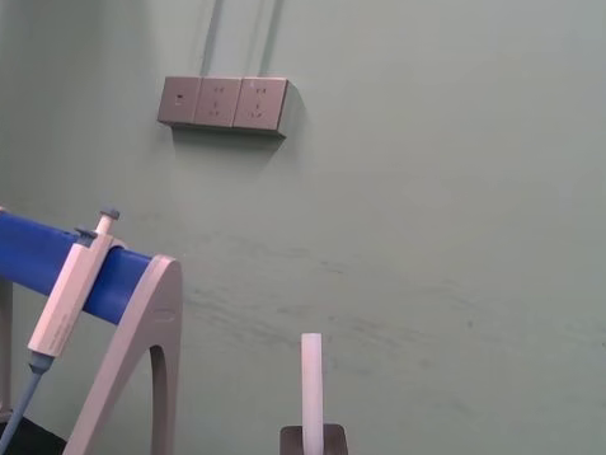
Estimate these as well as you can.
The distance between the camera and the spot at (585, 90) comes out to sixty-six centimetres.
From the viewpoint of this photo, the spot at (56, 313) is forty-three centimetres away.
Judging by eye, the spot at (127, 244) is ninety-seven centimetres from the camera.
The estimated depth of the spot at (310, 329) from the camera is seventy-seven centimetres.
